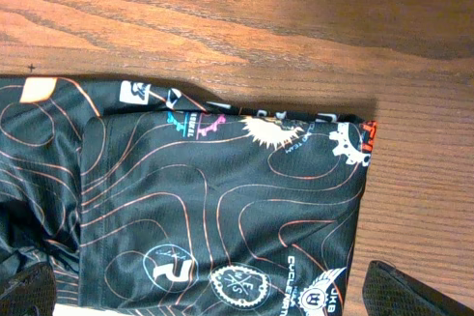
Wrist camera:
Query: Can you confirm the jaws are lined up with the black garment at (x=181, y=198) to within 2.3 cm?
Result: Nope.
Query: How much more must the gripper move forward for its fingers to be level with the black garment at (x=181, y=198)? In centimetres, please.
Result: 11.6 cm.
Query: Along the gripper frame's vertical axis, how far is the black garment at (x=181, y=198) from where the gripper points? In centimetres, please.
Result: Down: 3.4 cm.
